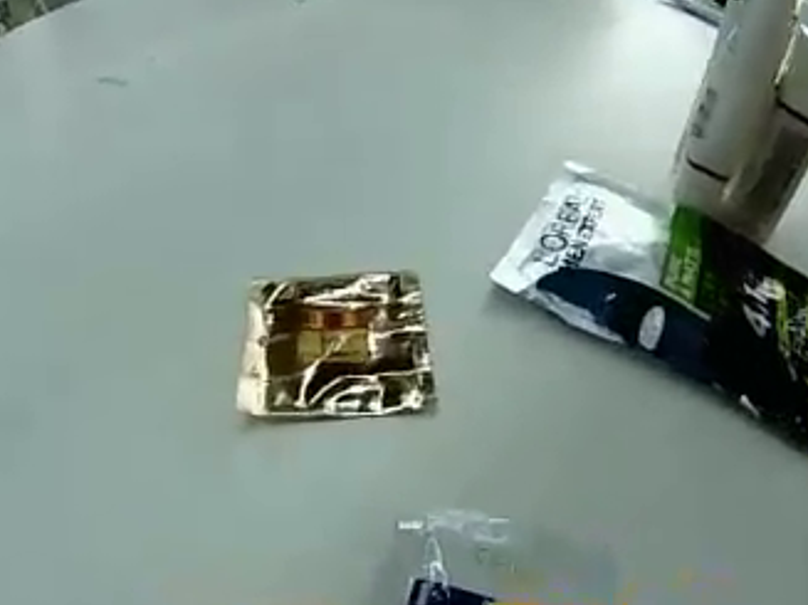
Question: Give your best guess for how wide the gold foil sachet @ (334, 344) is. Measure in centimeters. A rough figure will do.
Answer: about 6 centimetres

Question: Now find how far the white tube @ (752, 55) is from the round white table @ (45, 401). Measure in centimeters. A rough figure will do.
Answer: about 32 centimetres

